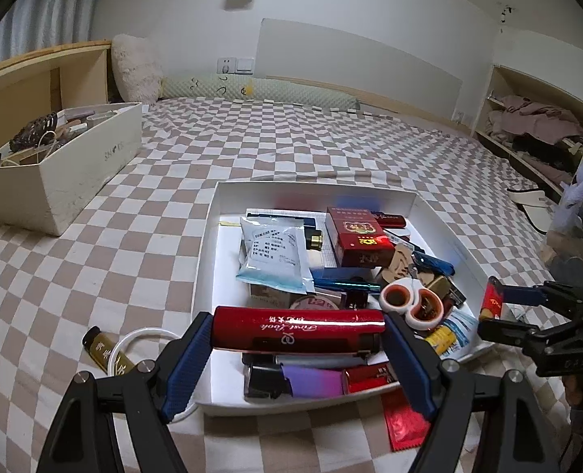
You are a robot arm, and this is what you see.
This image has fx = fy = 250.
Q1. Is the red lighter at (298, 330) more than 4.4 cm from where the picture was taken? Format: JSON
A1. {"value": true}

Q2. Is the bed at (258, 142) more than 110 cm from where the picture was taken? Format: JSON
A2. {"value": false}

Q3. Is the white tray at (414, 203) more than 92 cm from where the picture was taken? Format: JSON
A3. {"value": false}

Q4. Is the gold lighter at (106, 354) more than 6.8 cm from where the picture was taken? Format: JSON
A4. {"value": true}

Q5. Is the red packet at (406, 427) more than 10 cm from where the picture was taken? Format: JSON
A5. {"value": true}

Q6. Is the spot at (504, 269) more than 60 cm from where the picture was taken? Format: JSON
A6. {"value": false}

